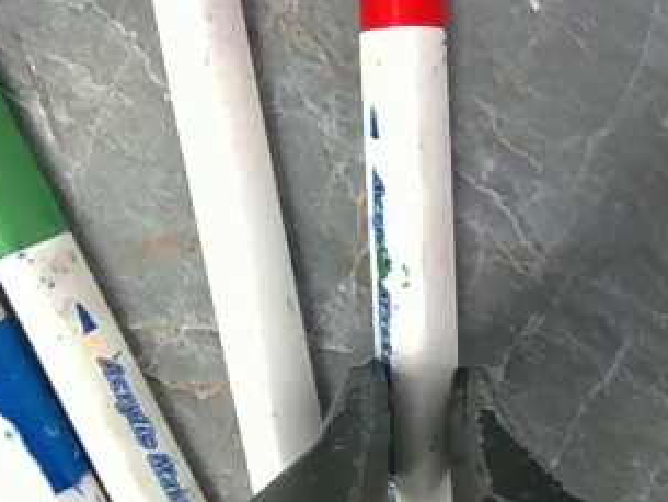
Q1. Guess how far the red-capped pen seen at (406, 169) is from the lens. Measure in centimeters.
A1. Its depth is about 13.8 centimeters.

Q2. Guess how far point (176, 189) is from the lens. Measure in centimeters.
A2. Its depth is about 15.1 centimeters.

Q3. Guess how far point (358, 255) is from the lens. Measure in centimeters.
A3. Its depth is about 15.0 centimeters.

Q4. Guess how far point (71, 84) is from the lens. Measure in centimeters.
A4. Its depth is about 15.0 centimeters.

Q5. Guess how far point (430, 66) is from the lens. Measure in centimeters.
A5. Its depth is about 13.6 centimeters.

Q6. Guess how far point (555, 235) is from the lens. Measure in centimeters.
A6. Its depth is about 14.7 centimeters.

